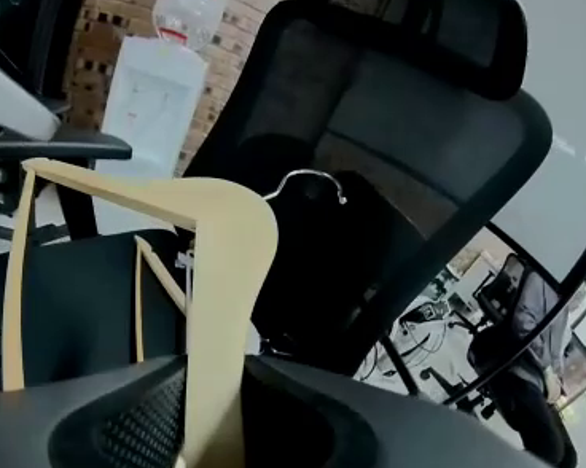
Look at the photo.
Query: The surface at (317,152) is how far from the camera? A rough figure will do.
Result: About 37 cm
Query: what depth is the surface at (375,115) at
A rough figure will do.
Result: About 33 cm
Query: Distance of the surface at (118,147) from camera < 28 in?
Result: Yes
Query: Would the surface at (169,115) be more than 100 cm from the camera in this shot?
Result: No
